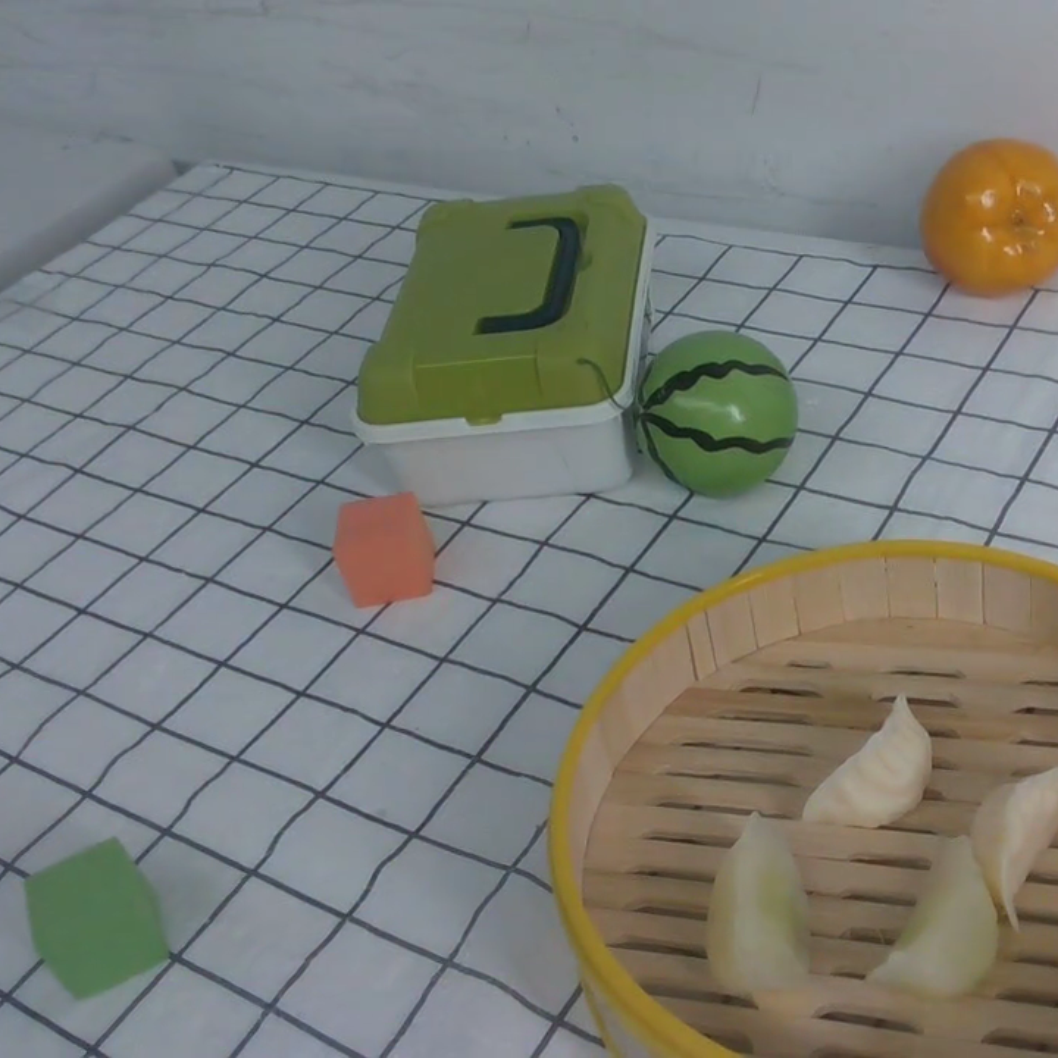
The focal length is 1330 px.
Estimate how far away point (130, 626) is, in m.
0.639
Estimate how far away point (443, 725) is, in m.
0.554
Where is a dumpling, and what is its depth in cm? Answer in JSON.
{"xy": [872, 791], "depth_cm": 44.9}
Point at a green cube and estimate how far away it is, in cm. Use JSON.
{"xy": [94, 916], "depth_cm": 46.5}
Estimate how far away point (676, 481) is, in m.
0.632
